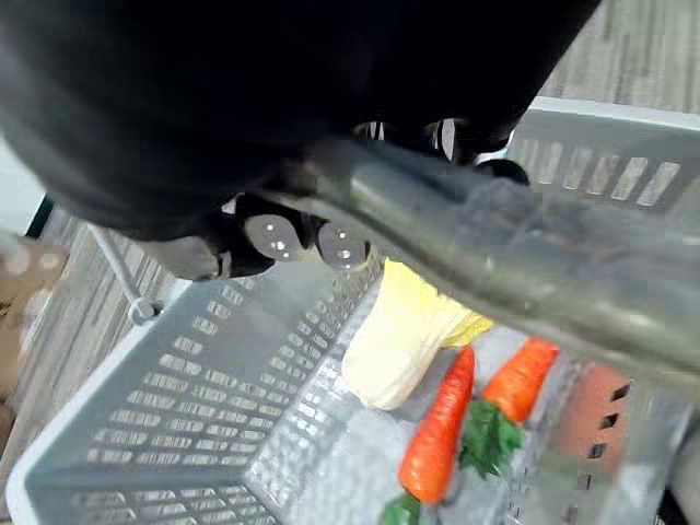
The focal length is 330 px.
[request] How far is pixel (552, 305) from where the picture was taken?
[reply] 0.052 metres
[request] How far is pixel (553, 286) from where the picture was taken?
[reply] 0.051 metres
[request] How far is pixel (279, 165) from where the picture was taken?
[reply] 0.068 metres
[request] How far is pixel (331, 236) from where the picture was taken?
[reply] 0.087 metres
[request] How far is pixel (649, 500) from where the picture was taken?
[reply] 0.122 metres
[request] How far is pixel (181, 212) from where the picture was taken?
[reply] 0.068 metres
